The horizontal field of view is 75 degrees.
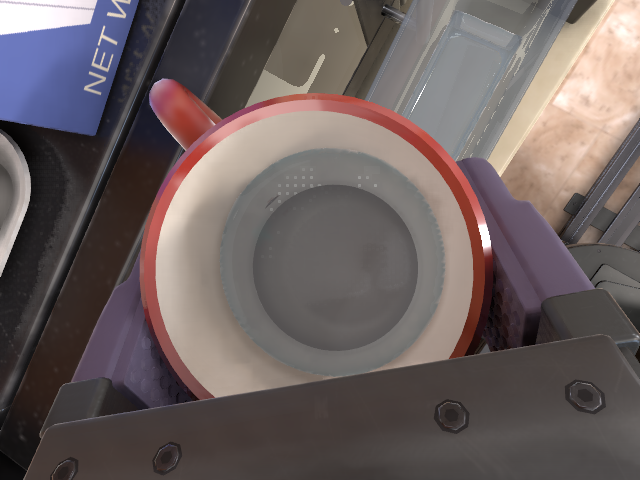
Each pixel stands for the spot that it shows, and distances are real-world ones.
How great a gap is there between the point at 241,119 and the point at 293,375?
0.08 metres

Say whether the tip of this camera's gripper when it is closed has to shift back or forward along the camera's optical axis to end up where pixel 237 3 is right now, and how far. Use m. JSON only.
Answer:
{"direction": "forward", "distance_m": 0.046}

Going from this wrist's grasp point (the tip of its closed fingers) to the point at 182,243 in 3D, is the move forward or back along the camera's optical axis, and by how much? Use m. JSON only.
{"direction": "back", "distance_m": 0.022}

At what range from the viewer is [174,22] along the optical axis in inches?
7.39

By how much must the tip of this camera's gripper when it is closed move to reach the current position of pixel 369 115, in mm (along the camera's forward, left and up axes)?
(-40, -10, 28)

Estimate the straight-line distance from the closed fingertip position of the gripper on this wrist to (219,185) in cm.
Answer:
3.6

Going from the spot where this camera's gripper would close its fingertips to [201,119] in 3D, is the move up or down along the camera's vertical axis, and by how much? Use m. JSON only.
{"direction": "up", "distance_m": 0.032}

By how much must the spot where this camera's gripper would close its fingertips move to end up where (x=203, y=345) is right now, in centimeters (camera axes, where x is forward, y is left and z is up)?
(-2.3, 3.1, -2.7)

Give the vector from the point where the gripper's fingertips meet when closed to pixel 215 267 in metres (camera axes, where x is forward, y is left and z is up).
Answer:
(0.001, 0.034, -0.009)

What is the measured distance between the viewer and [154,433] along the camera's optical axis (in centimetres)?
6.7

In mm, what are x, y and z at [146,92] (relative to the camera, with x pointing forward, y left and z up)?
(191, 80, 68)

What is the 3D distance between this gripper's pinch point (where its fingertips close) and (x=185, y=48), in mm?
117

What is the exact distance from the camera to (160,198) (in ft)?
0.32

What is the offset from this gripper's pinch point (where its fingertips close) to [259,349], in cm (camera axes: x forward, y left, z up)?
(0.3, 2.0, -3.5)

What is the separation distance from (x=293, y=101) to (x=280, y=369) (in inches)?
3.14

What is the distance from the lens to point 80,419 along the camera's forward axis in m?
0.08

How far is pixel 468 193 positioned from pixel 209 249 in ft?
0.25

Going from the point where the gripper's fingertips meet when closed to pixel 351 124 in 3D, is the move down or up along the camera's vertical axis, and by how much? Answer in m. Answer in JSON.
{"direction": "up", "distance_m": 0.028}

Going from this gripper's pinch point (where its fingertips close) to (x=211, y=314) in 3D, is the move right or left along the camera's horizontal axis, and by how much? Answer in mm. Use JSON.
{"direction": "left", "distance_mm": 33}

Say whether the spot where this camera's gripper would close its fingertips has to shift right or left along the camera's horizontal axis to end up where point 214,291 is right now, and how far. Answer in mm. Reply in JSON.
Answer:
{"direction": "left", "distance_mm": 34}
